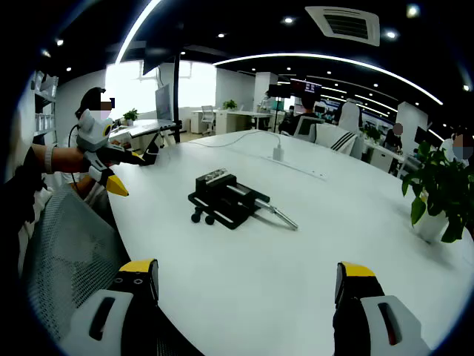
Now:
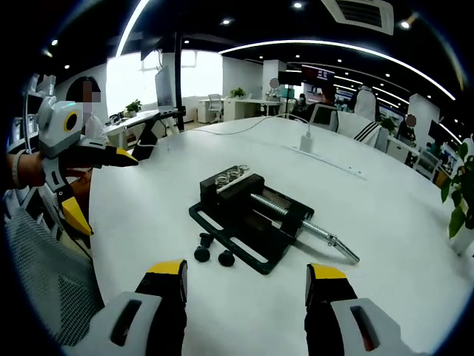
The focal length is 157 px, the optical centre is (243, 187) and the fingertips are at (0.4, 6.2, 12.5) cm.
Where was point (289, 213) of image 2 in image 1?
[248, 194]
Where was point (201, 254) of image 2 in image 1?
[195, 217]
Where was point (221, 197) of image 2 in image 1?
[209, 186]
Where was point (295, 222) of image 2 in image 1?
[250, 199]
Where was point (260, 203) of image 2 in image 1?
[231, 190]
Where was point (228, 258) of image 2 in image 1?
[211, 219]
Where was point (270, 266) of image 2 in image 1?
[235, 225]
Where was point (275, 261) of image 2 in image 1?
[238, 223]
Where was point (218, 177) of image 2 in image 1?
[207, 175]
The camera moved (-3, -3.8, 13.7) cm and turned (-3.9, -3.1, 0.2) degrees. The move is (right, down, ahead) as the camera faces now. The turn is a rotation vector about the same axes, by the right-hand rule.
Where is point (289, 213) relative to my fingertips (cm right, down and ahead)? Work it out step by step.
Match in image 1: (248, 194)
Lens distortion: too large to triangulate
Depth ≈ 18.1 cm
Right of the camera ≈ 5.5 cm
Down from the camera ≈ 3.0 cm
From the fingertips = (right, down, depth) − fingertips = (5.5, 3.0, 18.1) − (0.4, 6.2, 12.5) = (5.1, -3.2, 5.6) cm
Would closing now pinch that exact spot? no
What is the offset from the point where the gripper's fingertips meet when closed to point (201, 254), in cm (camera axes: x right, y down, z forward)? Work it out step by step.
Match in image 1: (195, 217)
Lens distortion: too large to triangulate
Depth ≈ 16.4 cm
Right of the camera ≈ -4.8 cm
Down from the camera ≈ 7.6 cm
From the fingertips = (right, down, depth) − fingertips = (-4.8, 7.6, 16.4) − (0.4, 6.2, 12.5) = (-5.2, 1.4, 3.9) cm
Would closing now pinch that exact spot? no
